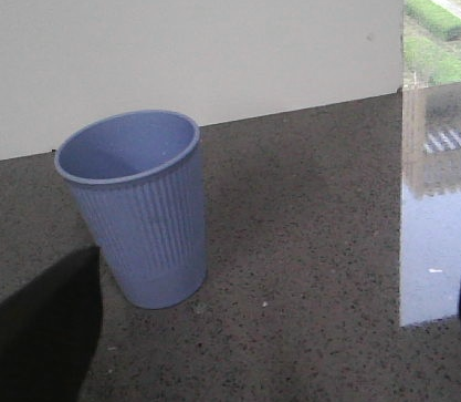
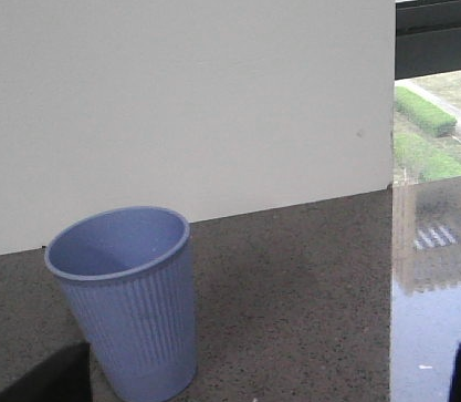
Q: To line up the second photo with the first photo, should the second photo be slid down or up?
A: up
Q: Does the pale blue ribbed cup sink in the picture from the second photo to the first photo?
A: no
